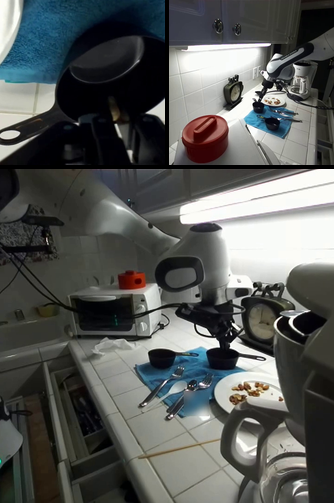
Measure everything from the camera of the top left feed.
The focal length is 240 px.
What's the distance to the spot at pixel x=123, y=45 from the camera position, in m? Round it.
It's about 0.21 meters away.
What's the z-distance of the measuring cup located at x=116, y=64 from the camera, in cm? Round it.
It's 23 centimeters away.
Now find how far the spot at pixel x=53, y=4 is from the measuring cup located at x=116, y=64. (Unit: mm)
The distance is about 79 millimeters.
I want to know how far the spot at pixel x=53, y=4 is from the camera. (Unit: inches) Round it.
It's 7 inches away.
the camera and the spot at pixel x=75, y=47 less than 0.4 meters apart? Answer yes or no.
Yes
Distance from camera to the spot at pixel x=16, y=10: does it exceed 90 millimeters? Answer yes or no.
Yes
